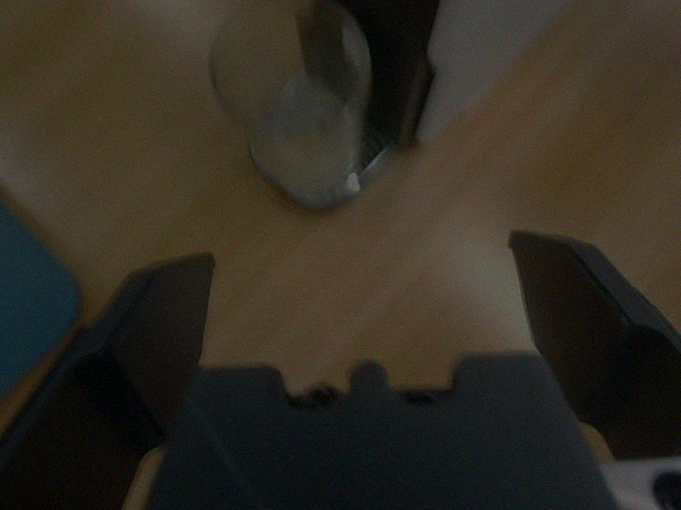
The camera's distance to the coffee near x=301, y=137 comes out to 18 cm.
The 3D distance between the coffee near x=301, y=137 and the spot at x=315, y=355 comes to 15 cm.
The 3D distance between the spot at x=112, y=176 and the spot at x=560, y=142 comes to 32 cm.
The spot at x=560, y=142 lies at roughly 28 cm from the camera.
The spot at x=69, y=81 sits 30 cm from the camera.
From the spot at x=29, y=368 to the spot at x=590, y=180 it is 41 cm.
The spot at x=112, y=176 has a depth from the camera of 29 cm.
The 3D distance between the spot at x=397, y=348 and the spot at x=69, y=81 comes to 31 cm.
